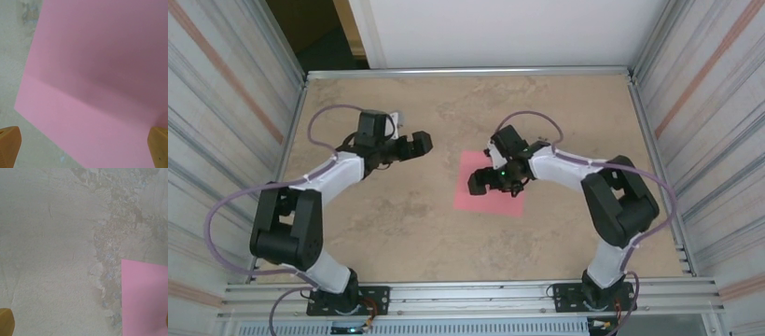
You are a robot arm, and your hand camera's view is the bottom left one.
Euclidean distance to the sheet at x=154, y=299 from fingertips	0.21 m.
